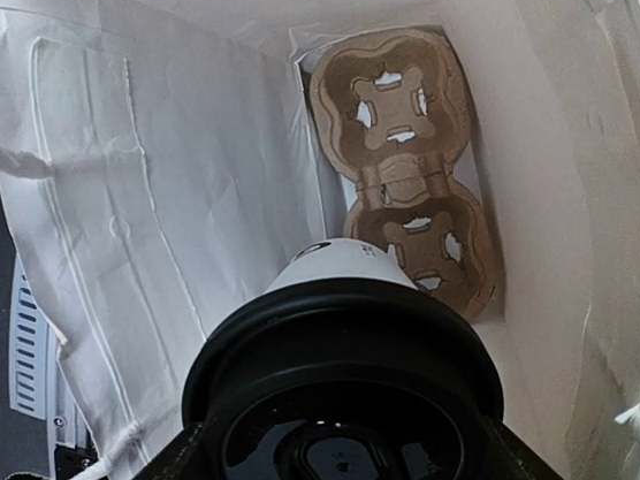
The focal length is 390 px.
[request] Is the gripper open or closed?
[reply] Can't tell; its jaws aren't clearly visible
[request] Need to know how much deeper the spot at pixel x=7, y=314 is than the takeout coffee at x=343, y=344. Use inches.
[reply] My estimate is 7.1 in.
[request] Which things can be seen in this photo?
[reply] A white paper bag, a brown pulp cup carrier, and a white cup with a black lid.
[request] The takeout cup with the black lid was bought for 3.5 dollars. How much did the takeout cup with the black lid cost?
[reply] The takeout cup with the black lid cost 3.5 dollars.
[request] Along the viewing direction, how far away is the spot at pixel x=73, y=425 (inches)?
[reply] 10.9 in from the camera.
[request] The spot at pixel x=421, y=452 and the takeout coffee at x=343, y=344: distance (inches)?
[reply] I get 1.3 in.
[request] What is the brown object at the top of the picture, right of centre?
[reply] A pulp cup carrier
